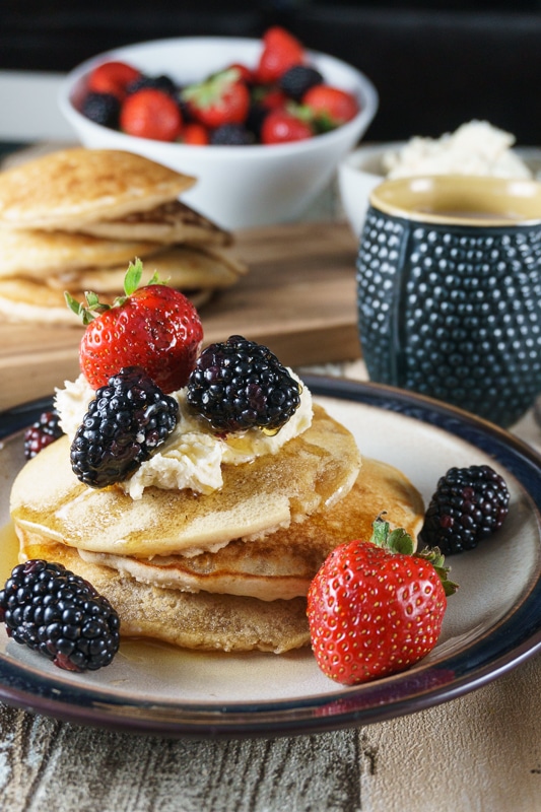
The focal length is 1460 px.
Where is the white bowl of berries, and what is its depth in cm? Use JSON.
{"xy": [226, 118], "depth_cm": 72.6}
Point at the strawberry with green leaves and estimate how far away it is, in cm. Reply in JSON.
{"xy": [377, 605], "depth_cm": 35.2}
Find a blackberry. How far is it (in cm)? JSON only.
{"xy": [122, 428], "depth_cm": 37.2}
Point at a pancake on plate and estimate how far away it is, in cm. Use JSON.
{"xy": [215, 538], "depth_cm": 37.7}
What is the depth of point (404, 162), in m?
0.670
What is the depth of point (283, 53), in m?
0.790
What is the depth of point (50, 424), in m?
0.441
